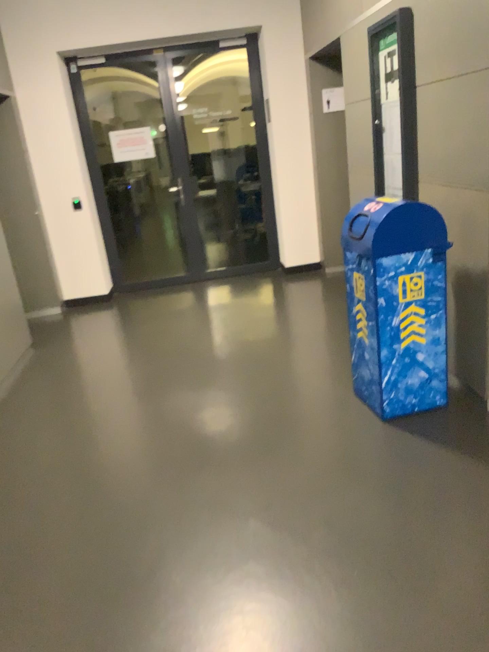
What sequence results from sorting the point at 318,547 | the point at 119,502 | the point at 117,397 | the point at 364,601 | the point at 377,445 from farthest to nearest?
1. the point at 117,397
2. the point at 377,445
3. the point at 119,502
4. the point at 318,547
5. the point at 364,601

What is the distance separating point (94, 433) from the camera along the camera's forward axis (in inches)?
120

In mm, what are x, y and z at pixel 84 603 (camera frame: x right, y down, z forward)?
(-550, 983, 1881)

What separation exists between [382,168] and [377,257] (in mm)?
1259

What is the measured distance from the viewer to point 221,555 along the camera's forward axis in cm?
203

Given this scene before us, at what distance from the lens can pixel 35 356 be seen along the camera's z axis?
448cm

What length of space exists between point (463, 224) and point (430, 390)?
83 cm

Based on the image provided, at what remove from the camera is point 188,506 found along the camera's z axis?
2.32m

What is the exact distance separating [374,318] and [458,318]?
42 centimetres

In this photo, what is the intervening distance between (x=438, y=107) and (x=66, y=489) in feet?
8.39

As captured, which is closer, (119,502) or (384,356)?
(119,502)

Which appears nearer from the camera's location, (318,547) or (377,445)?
(318,547)

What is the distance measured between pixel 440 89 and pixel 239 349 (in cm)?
219

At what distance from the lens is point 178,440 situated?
286 centimetres

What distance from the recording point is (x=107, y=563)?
2055 millimetres

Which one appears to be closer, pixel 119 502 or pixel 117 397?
pixel 119 502

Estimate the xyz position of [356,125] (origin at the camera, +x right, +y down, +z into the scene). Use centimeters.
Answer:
(79, -136, 382)

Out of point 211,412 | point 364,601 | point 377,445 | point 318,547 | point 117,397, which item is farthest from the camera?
point 117,397

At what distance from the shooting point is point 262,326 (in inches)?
176

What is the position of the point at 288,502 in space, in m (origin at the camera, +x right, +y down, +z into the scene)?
(0.19, 0.77, 2.28)

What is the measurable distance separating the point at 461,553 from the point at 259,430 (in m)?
1.20

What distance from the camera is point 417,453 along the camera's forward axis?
2.53 m

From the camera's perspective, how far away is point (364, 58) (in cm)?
355
